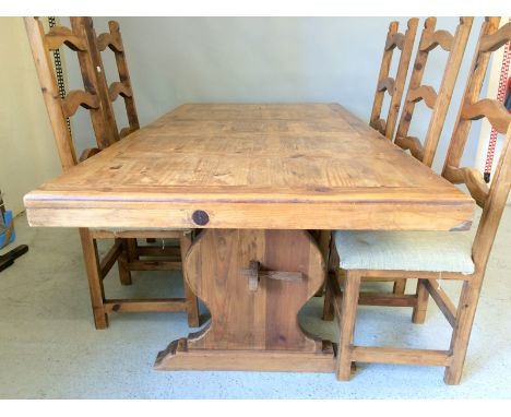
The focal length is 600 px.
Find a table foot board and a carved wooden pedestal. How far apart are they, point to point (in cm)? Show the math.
Table foot board: pixel (244, 360), depth: about 174.0 cm
Carved wooden pedestal: pixel (251, 304), depth: about 169.8 cm
Gap in the image plane: about 17.3 cm
Depth gap = 174.0 - 169.8 = 4.2 cm
Straight-line distance = sqrt(gap in the image plane^2 + depth gap^2) = sqrt(17.3^2 + 4.2^2) = 17.8 cm
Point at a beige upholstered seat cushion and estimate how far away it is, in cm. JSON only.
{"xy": [405, 250], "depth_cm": 158.6}
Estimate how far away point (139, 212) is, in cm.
133.4
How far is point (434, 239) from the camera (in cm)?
163.1
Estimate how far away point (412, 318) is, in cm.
201.5
